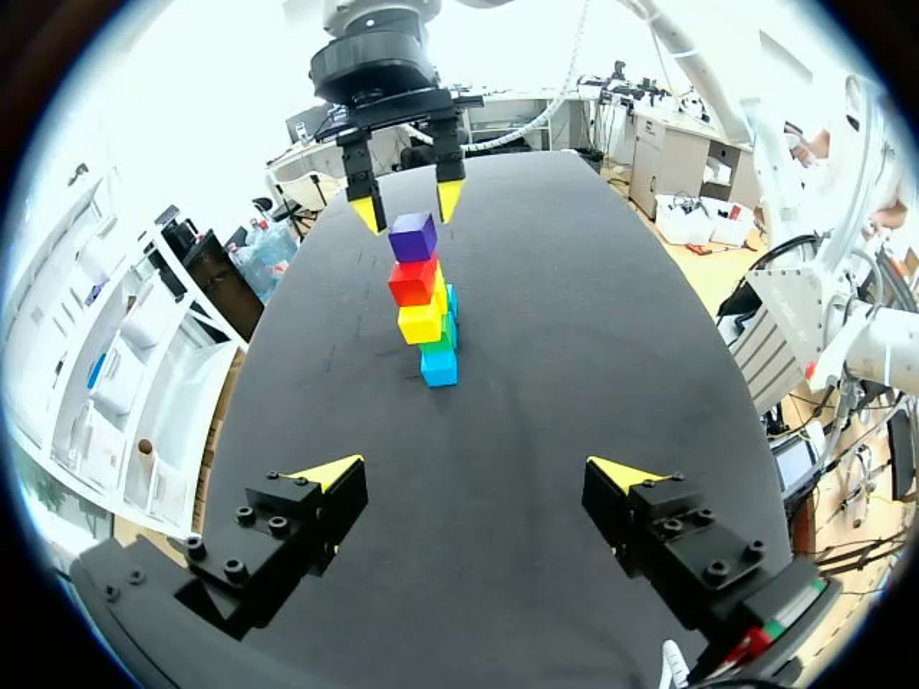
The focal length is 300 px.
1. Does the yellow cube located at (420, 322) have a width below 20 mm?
No
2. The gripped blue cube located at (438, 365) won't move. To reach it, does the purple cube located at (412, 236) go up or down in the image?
Down
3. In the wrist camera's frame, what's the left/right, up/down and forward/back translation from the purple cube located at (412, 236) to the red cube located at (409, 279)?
Left by 3 mm, then down by 33 mm, then forward by 11 mm
